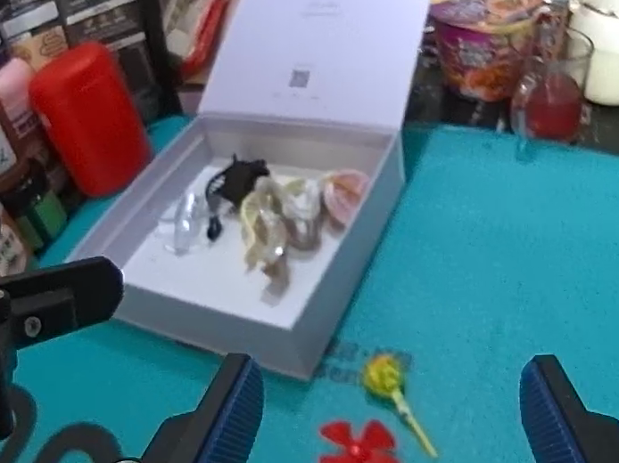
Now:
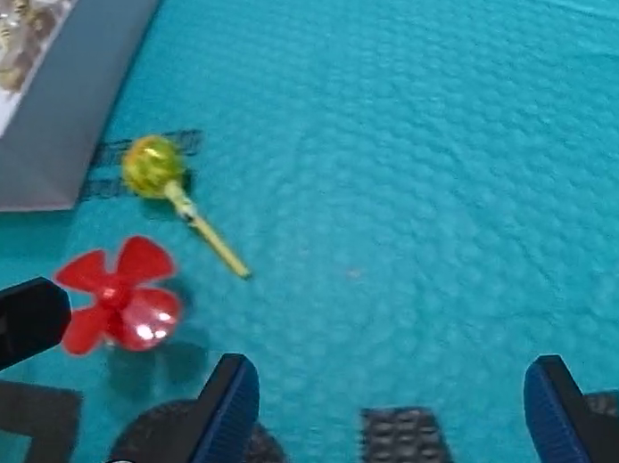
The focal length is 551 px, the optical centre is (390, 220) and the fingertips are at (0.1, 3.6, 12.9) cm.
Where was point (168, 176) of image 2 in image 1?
[396, 385]
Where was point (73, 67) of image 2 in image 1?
[333, 285]
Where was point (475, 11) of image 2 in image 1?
[598, 312]
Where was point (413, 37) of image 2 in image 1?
[555, 324]
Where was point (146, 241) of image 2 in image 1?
[381, 425]
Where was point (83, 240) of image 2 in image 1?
[320, 407]
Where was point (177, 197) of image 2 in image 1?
[399, 399]
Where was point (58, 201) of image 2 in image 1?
[298, 372]
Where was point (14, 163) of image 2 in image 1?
[284, 343]
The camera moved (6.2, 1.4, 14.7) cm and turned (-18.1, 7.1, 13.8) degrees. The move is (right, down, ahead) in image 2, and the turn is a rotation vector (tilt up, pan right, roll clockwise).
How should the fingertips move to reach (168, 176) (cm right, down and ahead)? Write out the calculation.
In image 1: (396, 385)
Lens distortion: too large to triangulate
Estimated depth ≈ 21.2 cm
Right of the camera ≈ -9.1 cm
Down from the camera ≈ -1.8 cm
From the fingertips = (right, down, depth) − fingertips = (-9.1, -1.8, 21.2) − (0.1, 3.6, 12.9) = (-9.2, -5.4, 8.3) cm
Would the fingertips close on that exact spot? no
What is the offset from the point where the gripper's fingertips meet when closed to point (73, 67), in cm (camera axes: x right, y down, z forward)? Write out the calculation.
In image 1: (333, 285)
Lens distortion: too large to triangulate
Estimated depth ≈ 22.7 cm
Right of the camera ≈ -15.3 cm
Down from the camera ≈ -7.4 cm
From the fingertips = (right, down, depth) − fingertips = (-15.3, -7.4, 22.7) − (0.1, 3.6, 12.9) = (-15.4, -11.0, 9.8) cm
Would the fingertips close on that exact spot? no
